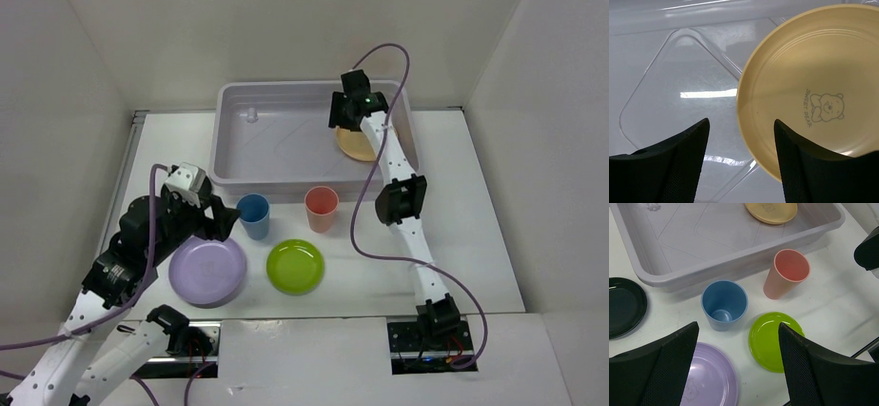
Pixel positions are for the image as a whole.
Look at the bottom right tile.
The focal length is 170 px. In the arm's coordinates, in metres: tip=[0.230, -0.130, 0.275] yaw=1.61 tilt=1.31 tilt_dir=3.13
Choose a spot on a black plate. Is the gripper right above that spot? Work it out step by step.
Black plate: pixel (623, 306)
Where the gripper would land: (720, 358)
Error right in the picture ≈ -0.231 m
Error up in the picture ≈ 0.108 m
Picture right, in the arm's axes = (cos(yaw), sin(yaw)) = (cos(1.61), sin(1.61)) = (-0.039, 0.999)
Picture up, in the arm's axes = (-sin(yaw), cos(yaw)) = (-0.999, -0.039)
Move = error right × picture right + error up × picture up = -0.231 × (-0.039, 0.999) + 0.108 × (-0.999, -0.039) = (-0.099, -0.235) m
New position = tip + move = (0.230, -0.130) + (-0.099, -0.235) = (0.131, -0.365) m
Distance to move = √((-0.099)² + (-0.235)²) = 0.255 m
Lined up (within 0.02 m)? 0.255 ≥ 0.02, so no
